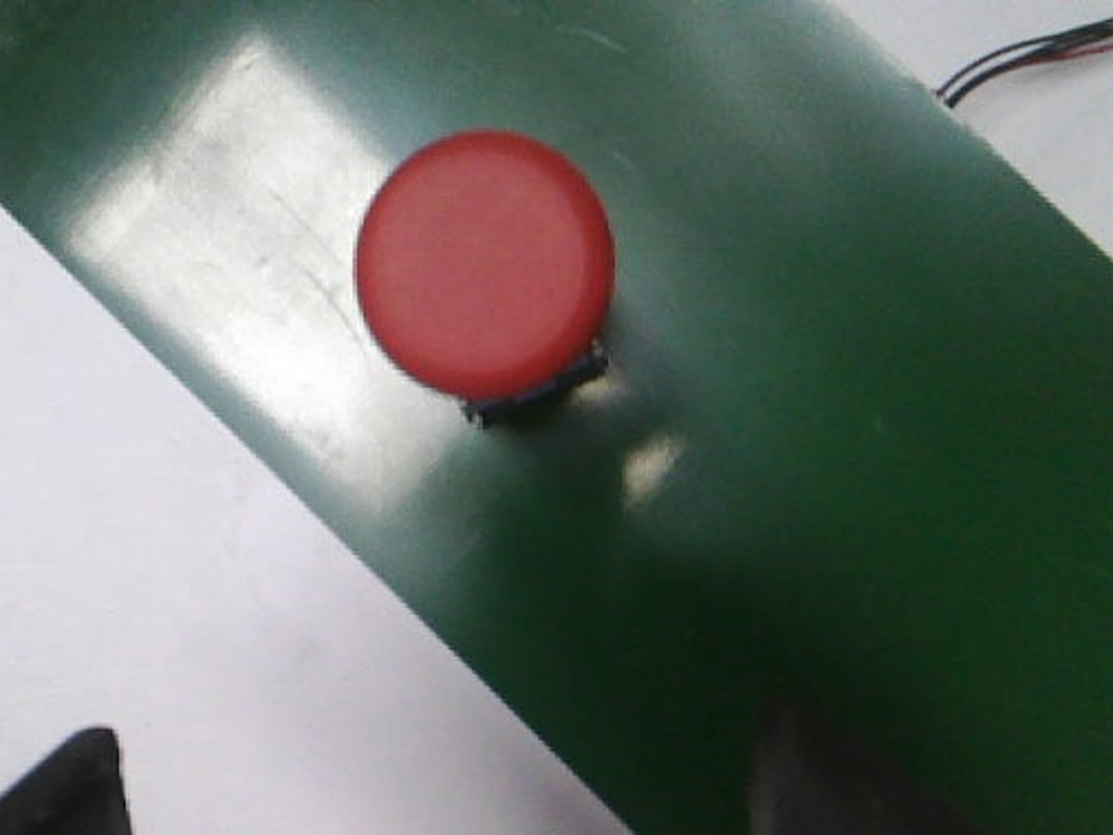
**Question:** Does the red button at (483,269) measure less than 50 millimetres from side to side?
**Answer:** Yes

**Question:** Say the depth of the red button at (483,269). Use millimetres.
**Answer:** Roughly 137 millimetres

